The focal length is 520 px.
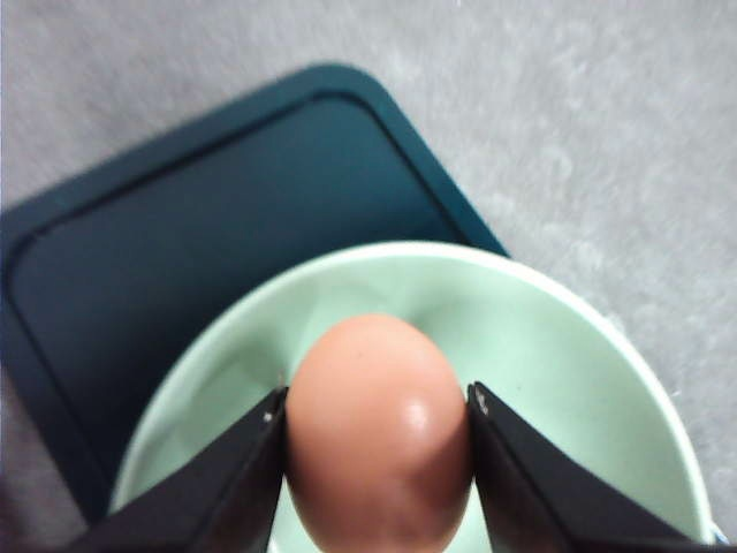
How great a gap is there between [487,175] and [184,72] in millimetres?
130

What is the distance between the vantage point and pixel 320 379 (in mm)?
108

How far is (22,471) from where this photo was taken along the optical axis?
0.532ft

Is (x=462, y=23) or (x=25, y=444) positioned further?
(x=462, y=23)

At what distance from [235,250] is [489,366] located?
9.8 centimetres

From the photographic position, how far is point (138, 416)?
0.169 m

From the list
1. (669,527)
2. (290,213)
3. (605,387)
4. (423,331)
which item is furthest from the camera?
(290,213)

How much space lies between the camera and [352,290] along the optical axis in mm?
143

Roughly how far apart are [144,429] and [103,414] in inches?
2.47

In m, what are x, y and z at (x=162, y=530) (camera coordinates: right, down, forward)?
(-0.030, 0.035, 0.072)

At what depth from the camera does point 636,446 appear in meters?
0.137

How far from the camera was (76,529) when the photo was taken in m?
0.159

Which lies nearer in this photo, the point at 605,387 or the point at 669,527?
the point at 669,527

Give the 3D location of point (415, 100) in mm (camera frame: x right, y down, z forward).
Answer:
(13, -74, 223)

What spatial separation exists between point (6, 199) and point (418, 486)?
0.589 feet

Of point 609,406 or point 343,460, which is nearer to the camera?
point 343,460

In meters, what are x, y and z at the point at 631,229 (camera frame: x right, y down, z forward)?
(0.103, -0.019, 0.217)

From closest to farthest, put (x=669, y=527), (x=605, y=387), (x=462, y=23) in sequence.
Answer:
(x=669, y=527), (x=605, y=387), (x=462, y=23)

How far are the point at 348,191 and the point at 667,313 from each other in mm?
135

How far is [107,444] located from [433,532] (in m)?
0.115

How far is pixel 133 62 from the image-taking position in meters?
0.211

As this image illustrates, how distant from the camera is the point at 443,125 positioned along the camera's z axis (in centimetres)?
22.1

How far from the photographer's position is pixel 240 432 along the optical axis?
3.99 inches
